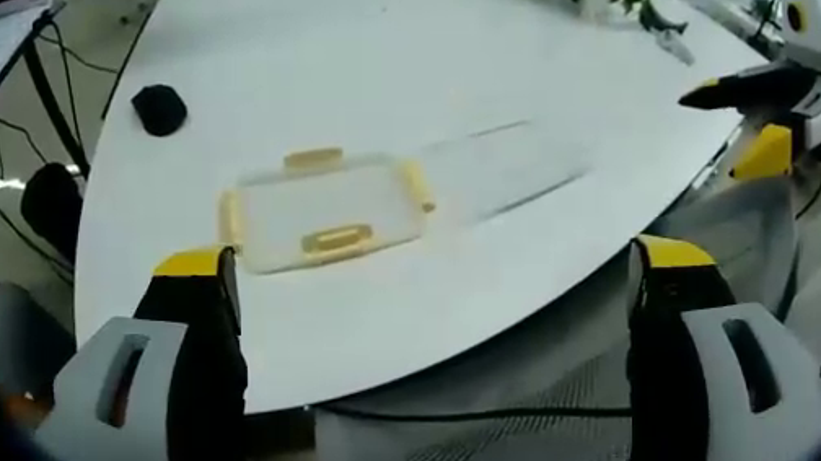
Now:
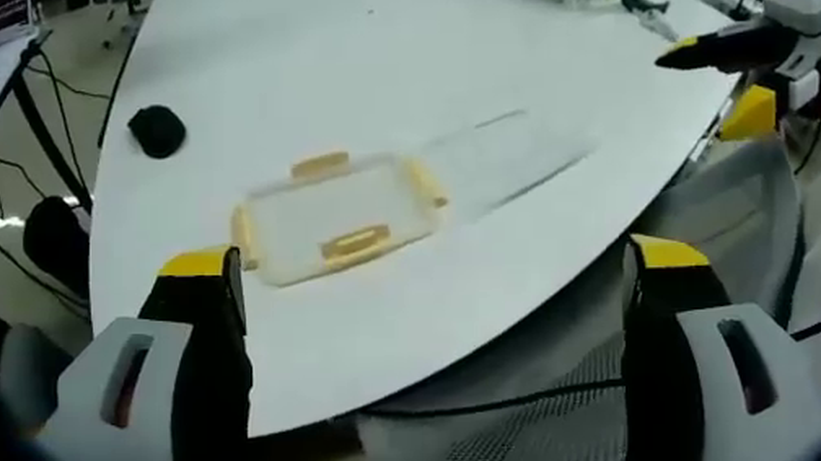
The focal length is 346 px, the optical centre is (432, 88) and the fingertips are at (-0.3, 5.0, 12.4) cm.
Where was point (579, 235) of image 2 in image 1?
[573, 250]
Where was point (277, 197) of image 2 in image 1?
[268, 187]
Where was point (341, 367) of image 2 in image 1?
[313, 359]
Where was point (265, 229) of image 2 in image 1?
[252, 217]
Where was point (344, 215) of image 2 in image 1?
[331, 212]
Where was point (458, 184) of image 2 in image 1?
[450, 191]
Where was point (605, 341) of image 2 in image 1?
[593, 356]
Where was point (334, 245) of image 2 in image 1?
[316, 239]
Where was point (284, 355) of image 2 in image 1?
[265, 343]
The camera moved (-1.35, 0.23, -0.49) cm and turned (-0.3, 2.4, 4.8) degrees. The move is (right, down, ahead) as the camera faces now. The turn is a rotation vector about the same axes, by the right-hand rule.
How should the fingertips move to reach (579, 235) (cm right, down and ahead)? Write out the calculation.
Match in image 1: (573, 250)
Lens distortion: too large to triangulate
Estimated depth ≈ 30.9 cm
Right of the camera ≈ 15.0 cm
Down from the camera ≈ 15.1 cm
Offset = (right, down, depth) − fingertips = (15.0, 15.1, 30.9) − (-0.3, 5.0, 12.4) = (15.3, 10.1, 18.5) cm
Is that point where the fingertips would close? no
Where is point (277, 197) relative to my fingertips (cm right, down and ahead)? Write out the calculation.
Match in image 1: (268, 187)
Lens distortion: significant, but it mostly cancels in the depth
Corrected for the turn = (268, 187) rotated by (0.3, -2.4, -4.8) degrees = (259, 201)
Shift in x = 259 − 277 = -18 px
Pixels from centre = 259 − 432 = -173 px
Depth = (focal length × move right − pixels from centre × move ahead) ÷ shift = (346 × (-1.35) − (-173) × (-0.49)) ÷ (-18) = (-467.1 − 84.77) ÷ (-18) = -551.87 ÷ (-18) = 30.7 cm
Right of the camera ≈ -15.4 cm
Down from the camera ≈ 10.9 cm
Offset = (right, down, depth) − fingertips = (-15.4, 10.9, 30.7) − (-0.3, 5.0, 12.4) = (-15.1, 5.9, 18.3) cm
Is that point where the fingertips would close? no
